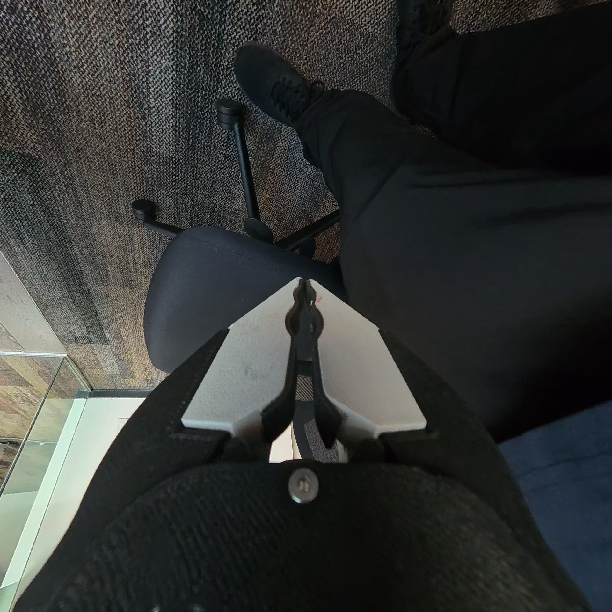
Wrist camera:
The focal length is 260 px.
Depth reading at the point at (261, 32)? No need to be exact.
~53 centimetres
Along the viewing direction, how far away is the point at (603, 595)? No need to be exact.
~11 centimetres
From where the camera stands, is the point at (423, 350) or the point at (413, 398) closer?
the point at (413, 398)
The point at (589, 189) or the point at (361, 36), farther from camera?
the point at (361, 36)
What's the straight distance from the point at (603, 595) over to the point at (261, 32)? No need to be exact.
~84 centimetres
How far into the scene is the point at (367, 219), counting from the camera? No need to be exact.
~28 centimetres
